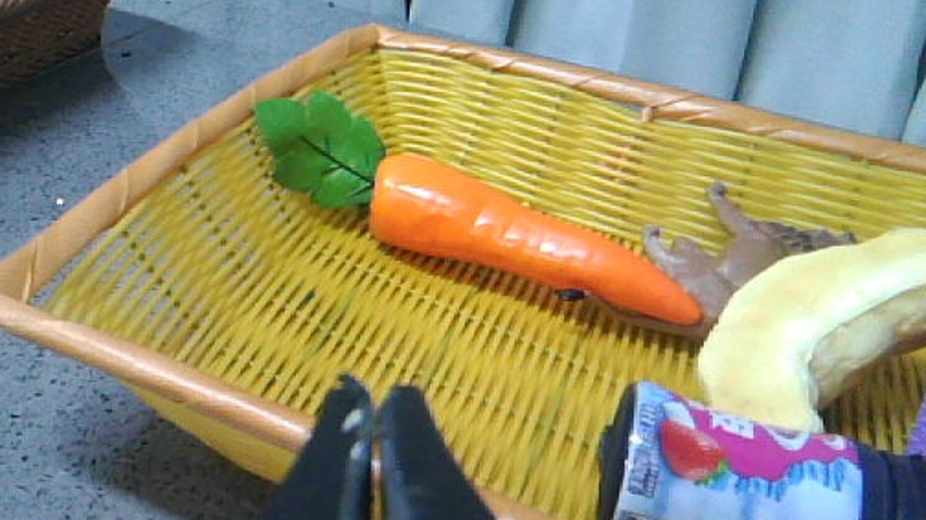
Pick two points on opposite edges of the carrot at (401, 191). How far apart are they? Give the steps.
Physical size ~ 17.8 cm
Endpoints: (256, 117), (652, 319)
Apparent size = sqrt((652 - 256)**2 + (319 - 117)**2) = 445 px
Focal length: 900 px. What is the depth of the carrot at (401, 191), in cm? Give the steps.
Depth = focal length * physical size / apparent size = 900 * 17.8 / 445 = 36.0 cm
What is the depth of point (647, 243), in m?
0.373
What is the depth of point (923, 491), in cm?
23.6
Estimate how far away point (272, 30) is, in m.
0.634
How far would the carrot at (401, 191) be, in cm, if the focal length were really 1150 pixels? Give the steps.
Depth = focal length * physical size / apparent size = 1150 * 17.8 / 445 = 46.0 cm
